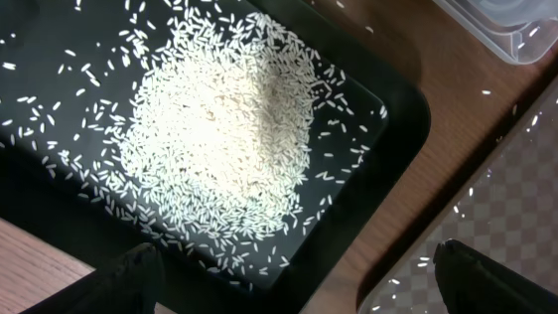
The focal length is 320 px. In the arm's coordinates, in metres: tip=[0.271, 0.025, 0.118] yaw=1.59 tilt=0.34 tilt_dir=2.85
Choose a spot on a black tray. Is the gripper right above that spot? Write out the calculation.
Black tray: pixel (34, 201)
Where the gripper would land: (275, 171)
Gap right in the image ≈ -0.147 m
Gap up in the image ≈ -0.014 m
Image right, in the arm's axes = (cos(yaw), sin(yaw)) = (cos(1.59), sin(1.59)) = (-0.019, 1.000)
Image up, in the arm's axes = (-sin(yaw), cos(yaw)) = (-1.000, -0.019)
Move = gap right × image right + gap up × image up = -0.147 × (-0.019, 1.000) + (-0.014) × (-1.000, -0.019) = (0.017, -0.147) m
New position = tip + move = (0.271, 0.025) + (0.017, -0.147) = (0.288, -0.122) m
Length of the move = √(0.017² + (-0.147)²) = 0.148 m
Lined up (within 0.02 m)? 0.148 ≥ 0.02, so no
